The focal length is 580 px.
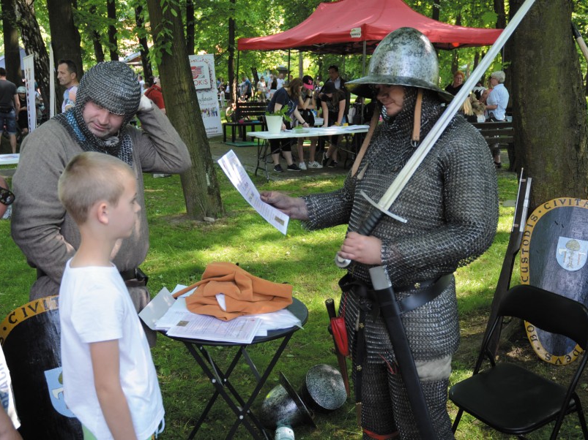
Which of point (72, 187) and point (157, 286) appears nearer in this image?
point (72, 187)

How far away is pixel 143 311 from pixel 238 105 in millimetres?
12626

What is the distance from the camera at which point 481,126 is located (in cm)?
1023

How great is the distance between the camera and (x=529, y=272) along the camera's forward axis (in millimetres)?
3536

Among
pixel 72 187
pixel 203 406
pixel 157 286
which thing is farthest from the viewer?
pixel 157 286

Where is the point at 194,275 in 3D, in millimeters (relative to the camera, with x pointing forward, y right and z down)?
(5384, -931, 517)

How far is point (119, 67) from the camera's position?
2.28 m

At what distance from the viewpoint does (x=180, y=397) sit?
3.54m

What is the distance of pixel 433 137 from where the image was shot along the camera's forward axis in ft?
6.57

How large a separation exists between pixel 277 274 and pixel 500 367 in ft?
9.16

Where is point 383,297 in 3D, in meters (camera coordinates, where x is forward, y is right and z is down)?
(2.06, 0.32, 0.28)

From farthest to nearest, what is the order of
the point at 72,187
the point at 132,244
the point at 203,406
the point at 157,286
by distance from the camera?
1. the point at 157,286
2. the point at 203,406
3. the point at 132,244
4. the point at 72,187

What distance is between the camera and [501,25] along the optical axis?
12806mm

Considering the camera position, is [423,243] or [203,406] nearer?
[423,243]

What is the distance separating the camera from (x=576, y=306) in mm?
2601

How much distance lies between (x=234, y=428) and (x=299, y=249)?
141 inches

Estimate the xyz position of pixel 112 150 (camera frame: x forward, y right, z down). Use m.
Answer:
(2.37, -0.75, -0.29)

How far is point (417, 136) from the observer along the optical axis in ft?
6.88

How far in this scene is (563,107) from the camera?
3445mm

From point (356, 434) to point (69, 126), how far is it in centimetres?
215

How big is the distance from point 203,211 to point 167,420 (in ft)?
12.7

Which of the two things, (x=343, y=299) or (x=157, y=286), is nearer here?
(x=343, y=299)

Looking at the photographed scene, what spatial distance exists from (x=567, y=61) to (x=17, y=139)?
46.5ft
